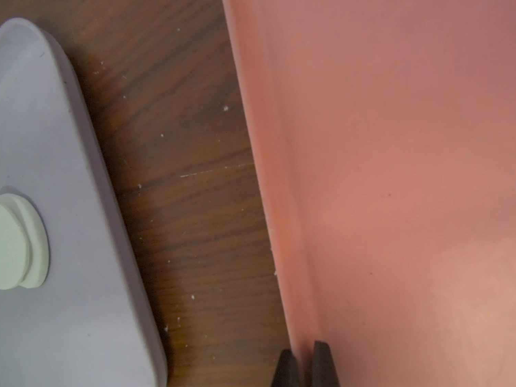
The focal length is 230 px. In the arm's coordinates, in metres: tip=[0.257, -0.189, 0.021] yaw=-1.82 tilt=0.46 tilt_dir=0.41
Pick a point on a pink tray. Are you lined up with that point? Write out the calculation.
Pink tray: at (432, 117)
Where the gripper would land: (296, 328)
Gap right in the picture ≈ 0.049 m
Gap up in the picture ≈ 0.082 m
Picture right, in the arm's axes = (cos(yaw), sin(yaw)) = (cos(-1.82), sin(-1.82)) = (-0.247, -0.969)
Picture up, in the arm's axes = (-sin(yaw), cos(yaw)) = (0.969, -0.247)
Move = gap right × picture right + gap up × picture up = 0.049 × (-0.247, -0.969) + 0.082 × (0.969, -0.247) = (0.067, -0.068) m
New position = tip + move = (0.257, -0.189) + (0.067, -0.068) = (0.324, -0.257) m
Distance to move = √(0.067² + (-0.068)²) = 0.095 m
Lined up (within 0.02 m)? 0.095 ≥ 0.02, so no
